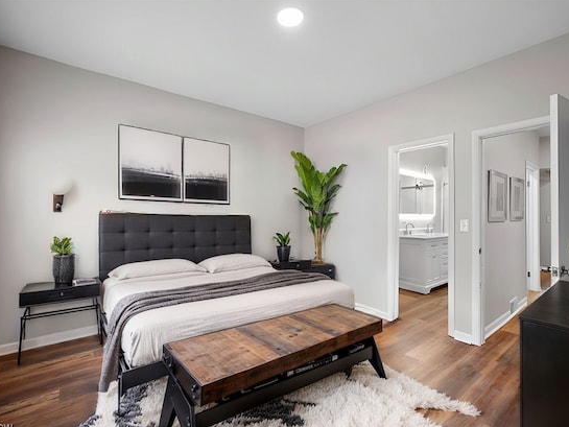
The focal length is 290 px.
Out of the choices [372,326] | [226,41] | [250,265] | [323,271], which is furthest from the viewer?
[323,271]

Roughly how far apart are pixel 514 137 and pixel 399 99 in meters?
1.64

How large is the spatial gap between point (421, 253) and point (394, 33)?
10.9ft

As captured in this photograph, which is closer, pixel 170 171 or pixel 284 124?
pixel 170 171

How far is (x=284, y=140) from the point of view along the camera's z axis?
4.53 meters

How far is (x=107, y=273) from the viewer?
116 inches

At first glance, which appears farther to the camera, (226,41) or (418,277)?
(418,277)

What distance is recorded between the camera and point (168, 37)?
239 cm

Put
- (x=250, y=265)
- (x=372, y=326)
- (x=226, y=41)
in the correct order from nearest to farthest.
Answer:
(x=372, y=326), (x=226, y=41), (x=250, y=265)

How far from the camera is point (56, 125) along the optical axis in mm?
2834

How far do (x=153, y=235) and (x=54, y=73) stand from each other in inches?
71.3

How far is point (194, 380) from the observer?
1331 mm

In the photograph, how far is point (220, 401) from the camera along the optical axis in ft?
4.97

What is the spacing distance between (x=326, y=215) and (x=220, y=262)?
1732 millimetres

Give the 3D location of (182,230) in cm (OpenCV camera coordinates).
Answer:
(-121, 20, 344)

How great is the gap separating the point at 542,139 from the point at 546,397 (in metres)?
5.16

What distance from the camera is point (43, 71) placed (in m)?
2.78

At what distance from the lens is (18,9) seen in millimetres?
2139

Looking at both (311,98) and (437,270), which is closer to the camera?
(311,98)

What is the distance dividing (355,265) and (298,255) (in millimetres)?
1064

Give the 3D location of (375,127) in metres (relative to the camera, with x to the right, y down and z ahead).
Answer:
(1.17, -1.09, 3.70)

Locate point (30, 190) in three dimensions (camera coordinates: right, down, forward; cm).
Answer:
(-234, -21, 271)

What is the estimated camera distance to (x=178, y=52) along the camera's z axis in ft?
8.62
